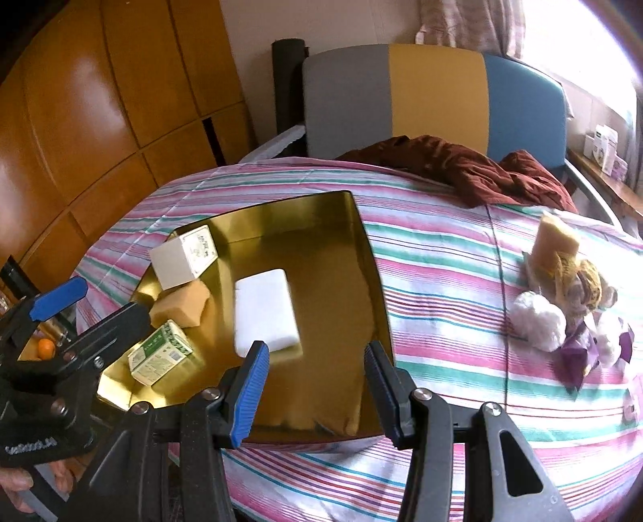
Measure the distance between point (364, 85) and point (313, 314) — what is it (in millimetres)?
924

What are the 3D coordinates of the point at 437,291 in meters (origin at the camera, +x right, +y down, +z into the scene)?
(0.125, 0.011, 0.234)

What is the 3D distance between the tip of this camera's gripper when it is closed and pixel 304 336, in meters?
0.100

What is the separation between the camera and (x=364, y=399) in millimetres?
179

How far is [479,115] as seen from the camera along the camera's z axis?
583mm

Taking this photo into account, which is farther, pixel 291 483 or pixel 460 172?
pixel 460 172

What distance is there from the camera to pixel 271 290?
248 millimetres

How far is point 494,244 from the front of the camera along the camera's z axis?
0.265 metres

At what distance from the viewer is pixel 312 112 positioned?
0.862 metres

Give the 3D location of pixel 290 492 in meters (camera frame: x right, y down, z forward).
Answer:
(-0.019, 0.157, 0.133)

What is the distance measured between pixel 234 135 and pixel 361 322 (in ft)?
4.368

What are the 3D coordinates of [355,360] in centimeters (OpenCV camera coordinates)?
(3.4, 6.9, 20.3)

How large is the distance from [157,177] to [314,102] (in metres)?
0.725

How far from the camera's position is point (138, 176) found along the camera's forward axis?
72.9cm

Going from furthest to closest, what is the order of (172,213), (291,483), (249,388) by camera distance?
(172,213) → (291,483) → (249,388)

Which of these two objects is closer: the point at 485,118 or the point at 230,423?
the point at 230,423

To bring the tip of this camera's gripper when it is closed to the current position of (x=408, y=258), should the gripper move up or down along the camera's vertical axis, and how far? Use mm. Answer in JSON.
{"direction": "up", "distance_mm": 62}

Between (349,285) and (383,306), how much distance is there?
0.087 m

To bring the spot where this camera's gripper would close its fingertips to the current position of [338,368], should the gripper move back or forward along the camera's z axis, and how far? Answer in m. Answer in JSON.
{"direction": "forward", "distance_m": 0.072}

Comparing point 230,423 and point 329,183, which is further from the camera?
point 329,183

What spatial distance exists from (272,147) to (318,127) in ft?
0.893

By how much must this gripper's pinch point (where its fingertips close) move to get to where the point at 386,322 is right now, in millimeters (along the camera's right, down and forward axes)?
(49, -7, 40)

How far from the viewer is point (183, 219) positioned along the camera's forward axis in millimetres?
460

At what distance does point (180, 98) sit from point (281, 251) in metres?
1.064

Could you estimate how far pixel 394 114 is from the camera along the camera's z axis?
28.84 inches

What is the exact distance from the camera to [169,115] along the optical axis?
2.469 ft

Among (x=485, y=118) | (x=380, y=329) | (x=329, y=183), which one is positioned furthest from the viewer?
(x=485, y=118)
